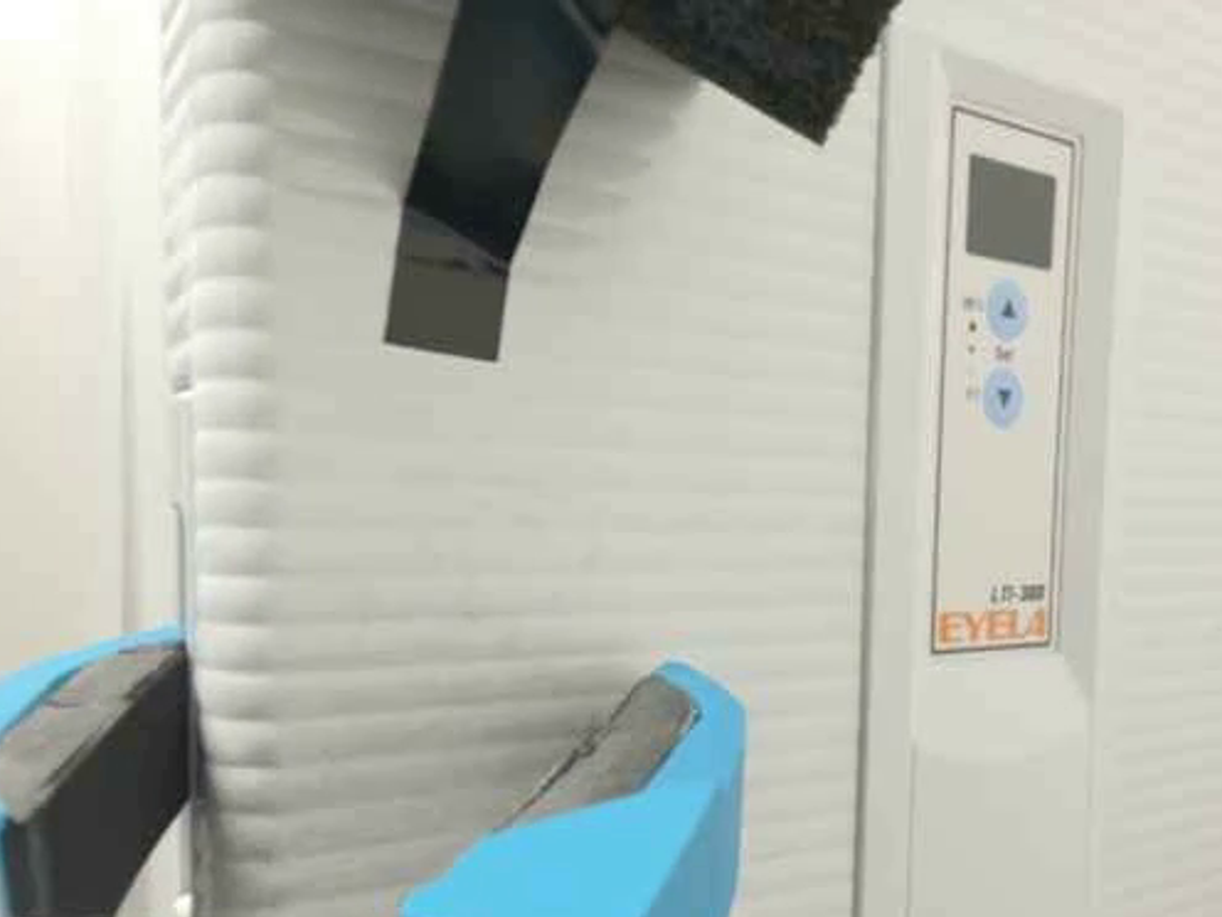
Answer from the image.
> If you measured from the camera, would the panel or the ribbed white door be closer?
ribbed white door
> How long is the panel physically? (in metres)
0.102
